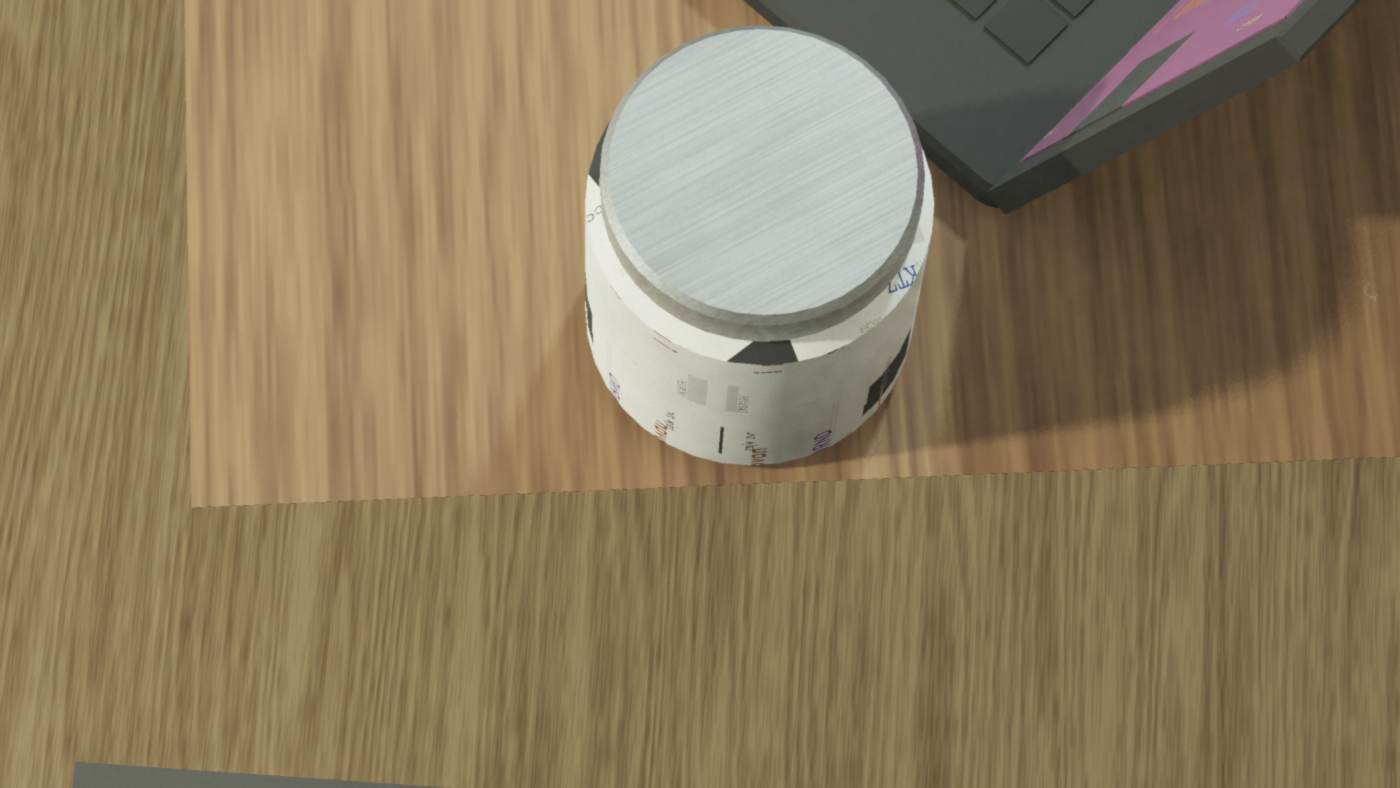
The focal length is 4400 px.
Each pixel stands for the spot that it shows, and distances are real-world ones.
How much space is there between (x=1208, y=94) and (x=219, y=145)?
29.4 cm

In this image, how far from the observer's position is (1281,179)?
118.4 cm

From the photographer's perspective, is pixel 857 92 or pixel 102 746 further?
pixel 102 746

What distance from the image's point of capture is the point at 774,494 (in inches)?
81.99

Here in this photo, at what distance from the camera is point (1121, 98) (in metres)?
1.10

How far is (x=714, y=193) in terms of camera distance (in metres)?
1.07

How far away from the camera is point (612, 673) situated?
6.726 feet

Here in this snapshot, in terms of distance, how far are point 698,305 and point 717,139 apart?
4.3 cm

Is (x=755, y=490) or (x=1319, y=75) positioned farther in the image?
(x=755, y=490)

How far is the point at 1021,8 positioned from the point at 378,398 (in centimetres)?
20.3

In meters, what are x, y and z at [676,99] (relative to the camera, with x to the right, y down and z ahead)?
(-0.006, -0.072, 1.077)

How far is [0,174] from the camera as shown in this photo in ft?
6.99

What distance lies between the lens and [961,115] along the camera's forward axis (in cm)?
117.5

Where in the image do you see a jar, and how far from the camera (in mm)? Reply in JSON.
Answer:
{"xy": [755, 244], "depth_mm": 1065}

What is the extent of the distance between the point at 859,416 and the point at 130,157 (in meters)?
1.05

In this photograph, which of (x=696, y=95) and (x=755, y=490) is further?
(x=755, y=490)

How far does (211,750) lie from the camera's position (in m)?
2.03

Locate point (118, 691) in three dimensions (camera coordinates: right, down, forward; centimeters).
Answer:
(-27.0, 13.8, 204.1)
